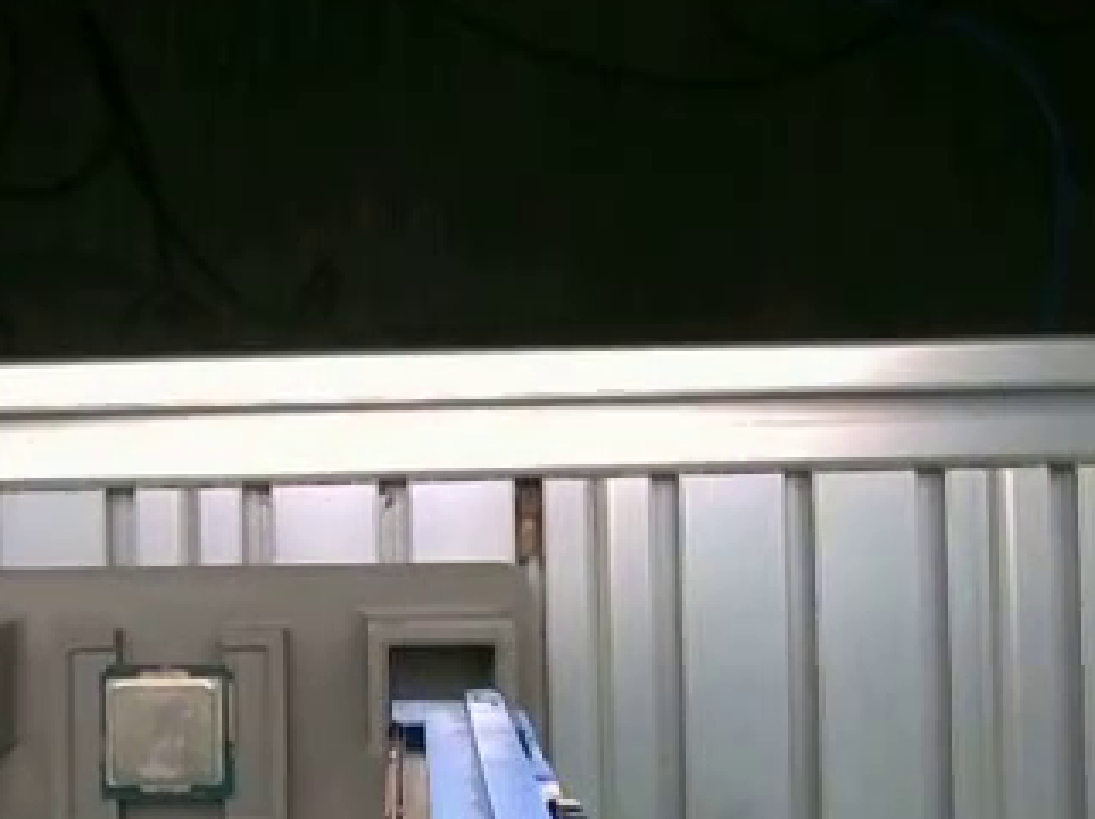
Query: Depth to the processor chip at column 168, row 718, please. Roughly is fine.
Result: 15 in
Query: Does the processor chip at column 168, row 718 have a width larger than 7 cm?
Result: No
